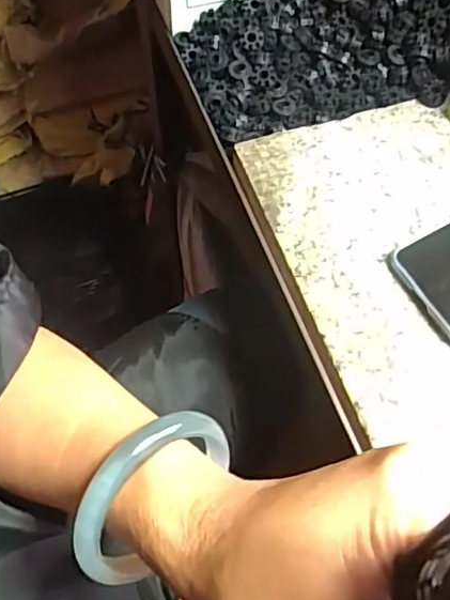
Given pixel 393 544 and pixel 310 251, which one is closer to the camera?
pixel 393 544

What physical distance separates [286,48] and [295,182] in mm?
136

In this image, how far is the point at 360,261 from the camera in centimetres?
38.5

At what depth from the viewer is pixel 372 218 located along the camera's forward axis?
40.3 centimetres

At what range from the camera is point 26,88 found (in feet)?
3.616

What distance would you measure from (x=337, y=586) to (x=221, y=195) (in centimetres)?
65.8

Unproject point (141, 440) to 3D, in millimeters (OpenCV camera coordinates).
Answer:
(-30, 49, 220)

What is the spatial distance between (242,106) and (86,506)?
0.340 metres

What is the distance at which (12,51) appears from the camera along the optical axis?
919 mm

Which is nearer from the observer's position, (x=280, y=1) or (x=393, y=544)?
(x=393, y=544)

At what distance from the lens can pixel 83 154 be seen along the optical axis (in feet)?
4.246

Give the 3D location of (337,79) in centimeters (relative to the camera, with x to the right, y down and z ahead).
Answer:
(9.2, -18.3, 47.3)

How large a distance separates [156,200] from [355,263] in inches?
22.22

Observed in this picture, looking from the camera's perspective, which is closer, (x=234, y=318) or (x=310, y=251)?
(x=310, y=251)

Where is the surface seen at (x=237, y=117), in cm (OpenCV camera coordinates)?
(1.0, -14.7, 45.6)

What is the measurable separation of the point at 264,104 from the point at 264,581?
37.7cm

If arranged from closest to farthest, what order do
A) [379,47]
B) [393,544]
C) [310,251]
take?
[393,544] → [310,251] → [379,47]

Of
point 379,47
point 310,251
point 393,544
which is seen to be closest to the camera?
point 393,544

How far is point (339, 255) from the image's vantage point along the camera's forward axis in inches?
15.24

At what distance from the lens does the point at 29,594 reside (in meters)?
0.281

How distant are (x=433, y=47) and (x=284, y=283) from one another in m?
0.233

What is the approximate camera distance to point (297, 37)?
47.4 cm

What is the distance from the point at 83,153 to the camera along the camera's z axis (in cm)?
129.3
